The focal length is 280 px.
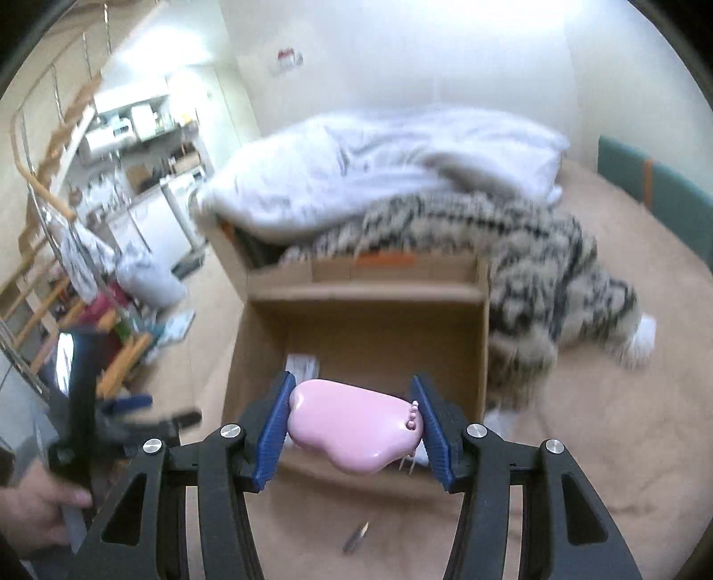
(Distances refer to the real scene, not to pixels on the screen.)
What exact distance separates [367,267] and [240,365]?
257mm

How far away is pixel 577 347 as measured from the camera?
32.9 cm

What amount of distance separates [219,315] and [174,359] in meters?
0.380

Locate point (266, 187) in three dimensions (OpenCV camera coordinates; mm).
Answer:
(-232, -302, 624)

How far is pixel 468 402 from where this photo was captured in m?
0.303

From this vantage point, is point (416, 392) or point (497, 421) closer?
point (416, 392)

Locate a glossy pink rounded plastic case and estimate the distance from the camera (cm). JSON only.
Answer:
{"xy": [352, 426], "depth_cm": 9.6}

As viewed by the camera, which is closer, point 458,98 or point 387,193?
point 387,193

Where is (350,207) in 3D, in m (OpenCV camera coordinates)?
(-0.019, -0.225, 0.599)

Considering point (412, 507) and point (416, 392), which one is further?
point (412, 507)

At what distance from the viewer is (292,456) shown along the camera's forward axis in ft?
1.008

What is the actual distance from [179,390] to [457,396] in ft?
4.214

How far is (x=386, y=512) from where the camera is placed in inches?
10.11

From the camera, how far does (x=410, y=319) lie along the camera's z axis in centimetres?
33.6

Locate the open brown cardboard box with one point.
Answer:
(484,339)

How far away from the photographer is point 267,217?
0.568 metres

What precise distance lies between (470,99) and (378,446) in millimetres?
1578

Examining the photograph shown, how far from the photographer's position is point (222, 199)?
0.555 m

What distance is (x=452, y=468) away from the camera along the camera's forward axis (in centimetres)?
6.6
